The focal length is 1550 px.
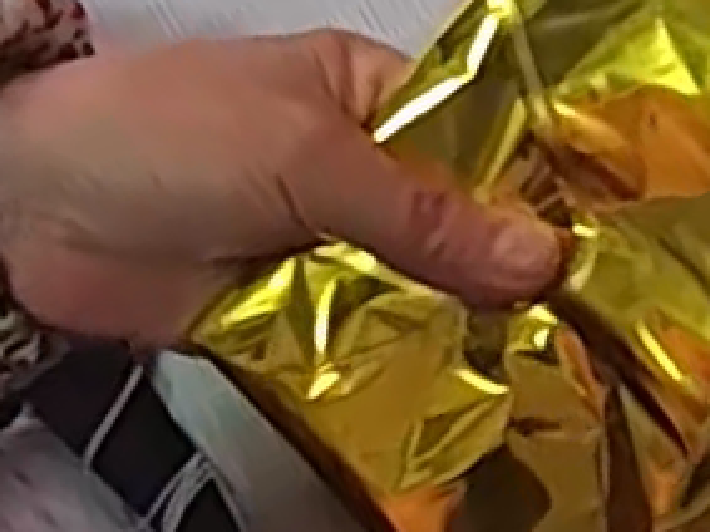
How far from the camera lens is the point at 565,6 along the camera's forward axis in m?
0.308

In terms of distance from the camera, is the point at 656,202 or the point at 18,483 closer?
the point at 656,202

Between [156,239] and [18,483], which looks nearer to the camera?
[156,239]

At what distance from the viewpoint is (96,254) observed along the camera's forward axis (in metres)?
0.321

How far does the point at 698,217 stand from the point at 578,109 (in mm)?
33

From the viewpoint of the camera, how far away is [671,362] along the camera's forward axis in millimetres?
306

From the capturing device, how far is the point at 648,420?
0.310m

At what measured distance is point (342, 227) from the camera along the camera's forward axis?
1.022 feet

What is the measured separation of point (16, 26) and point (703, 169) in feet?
0.459

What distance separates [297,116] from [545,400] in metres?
0.076

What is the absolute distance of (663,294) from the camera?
0.305 metres

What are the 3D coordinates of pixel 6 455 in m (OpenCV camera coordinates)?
(-0.122, 0.067, 0.563)

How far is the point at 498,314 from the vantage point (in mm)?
318

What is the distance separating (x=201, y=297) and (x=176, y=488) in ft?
0.646

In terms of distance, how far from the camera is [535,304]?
315 mm

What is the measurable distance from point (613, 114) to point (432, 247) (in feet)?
0.148

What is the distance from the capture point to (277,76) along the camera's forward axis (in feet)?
1.052

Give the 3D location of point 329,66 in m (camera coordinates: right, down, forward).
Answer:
(-0.005, -0.042, 0.329)

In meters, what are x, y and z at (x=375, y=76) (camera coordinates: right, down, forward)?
(0.004, -0.040, 0.333)

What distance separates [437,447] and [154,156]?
3.22 inches
